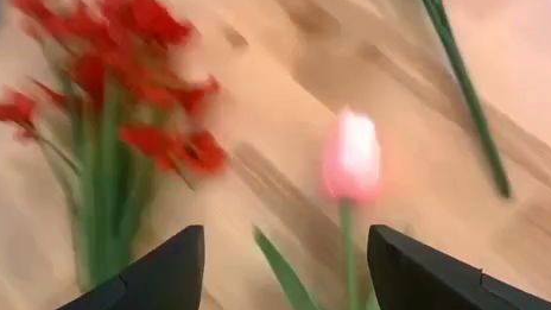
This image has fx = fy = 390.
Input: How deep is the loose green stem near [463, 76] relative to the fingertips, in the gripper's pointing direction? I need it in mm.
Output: 113 mm
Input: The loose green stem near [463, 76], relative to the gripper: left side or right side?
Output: Right
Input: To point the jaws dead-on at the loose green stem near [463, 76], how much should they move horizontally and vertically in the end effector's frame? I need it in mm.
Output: Right 97 mm; up 35 mm
